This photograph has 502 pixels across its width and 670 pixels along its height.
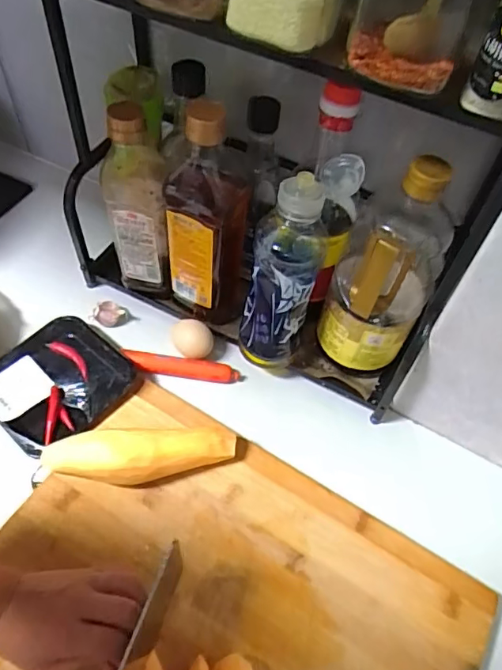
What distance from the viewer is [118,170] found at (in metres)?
0.48

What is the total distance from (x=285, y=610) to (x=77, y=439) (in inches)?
9.57

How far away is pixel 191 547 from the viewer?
47.2cm

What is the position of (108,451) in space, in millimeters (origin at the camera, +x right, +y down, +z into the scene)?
(-130, 106, 479)

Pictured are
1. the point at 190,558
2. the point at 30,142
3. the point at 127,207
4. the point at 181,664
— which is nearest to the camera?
the point at 181,664

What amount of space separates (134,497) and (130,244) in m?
0.26

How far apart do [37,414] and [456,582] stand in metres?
0.45

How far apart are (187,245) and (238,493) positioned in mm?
253

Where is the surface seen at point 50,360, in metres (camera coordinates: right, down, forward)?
(-0.230, 0.029, 0.599)

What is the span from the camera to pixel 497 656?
0.47 m

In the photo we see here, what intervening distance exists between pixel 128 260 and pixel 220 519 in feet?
0.98

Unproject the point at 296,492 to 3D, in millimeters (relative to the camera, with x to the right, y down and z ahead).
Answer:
(45, 156, 512)

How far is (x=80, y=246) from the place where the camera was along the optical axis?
24.43 inches

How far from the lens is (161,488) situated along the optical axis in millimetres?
504

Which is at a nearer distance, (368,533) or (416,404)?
(368,533)

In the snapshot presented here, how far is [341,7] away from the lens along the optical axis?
14.33 inches

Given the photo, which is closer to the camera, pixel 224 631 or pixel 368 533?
pixel 224 631

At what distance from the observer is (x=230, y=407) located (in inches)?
24.17

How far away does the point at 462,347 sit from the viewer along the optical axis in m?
0.46

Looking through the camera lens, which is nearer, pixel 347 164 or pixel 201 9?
pixel 201 9

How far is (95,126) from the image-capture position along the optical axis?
2.442 feet

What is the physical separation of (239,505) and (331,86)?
385mm

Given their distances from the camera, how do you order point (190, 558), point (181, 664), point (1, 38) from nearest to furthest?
point (181, 664) → point (190, 558) → point (1, 38)
